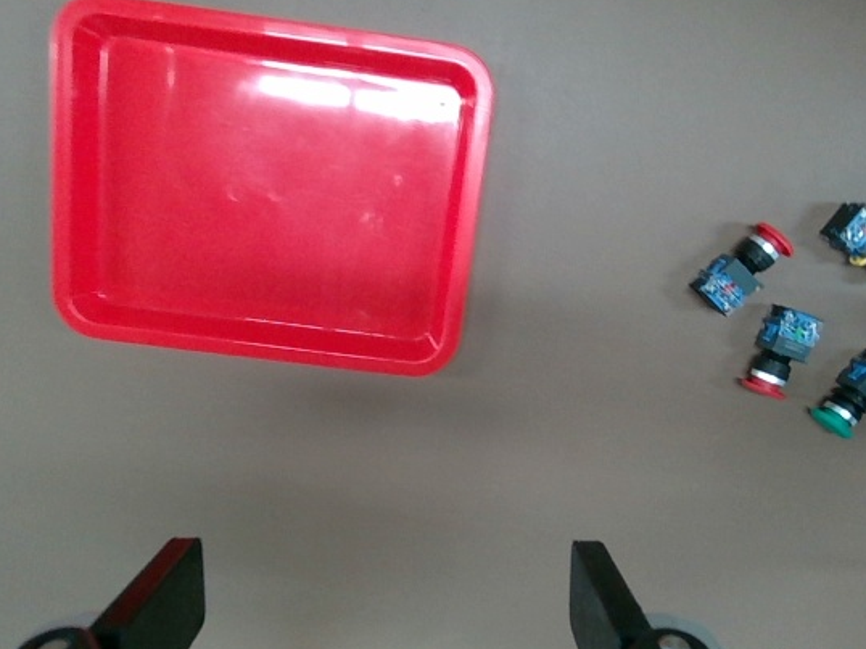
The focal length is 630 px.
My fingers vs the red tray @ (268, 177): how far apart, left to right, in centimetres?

left by 12.2 centimetres

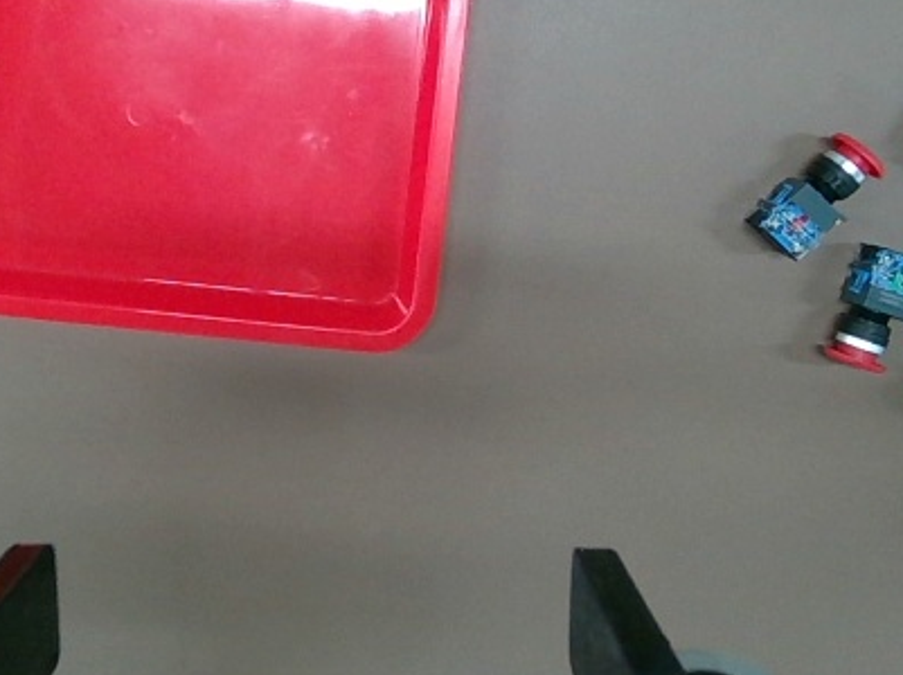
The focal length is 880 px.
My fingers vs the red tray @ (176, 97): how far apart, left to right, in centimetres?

left by 11.3 centimetres

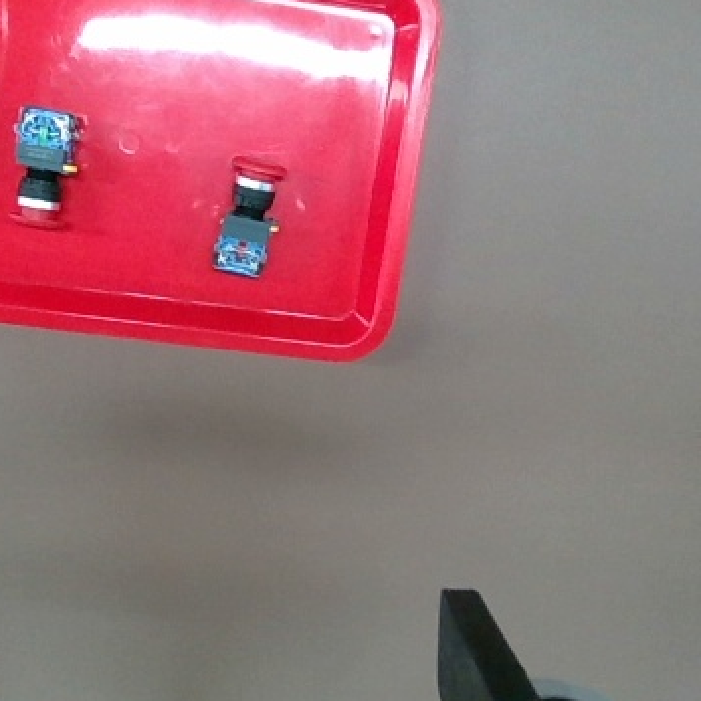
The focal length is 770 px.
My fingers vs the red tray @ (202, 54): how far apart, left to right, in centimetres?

left by 3.2 centimetres

